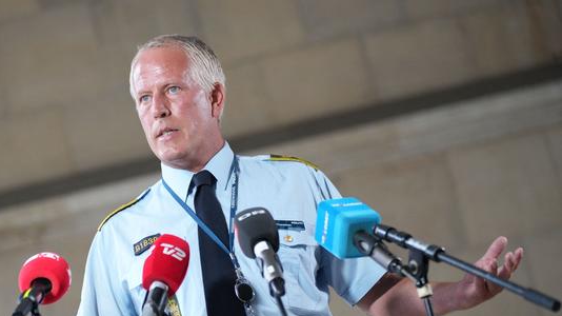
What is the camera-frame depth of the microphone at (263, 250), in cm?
326.0
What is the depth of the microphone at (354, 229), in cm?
341.8
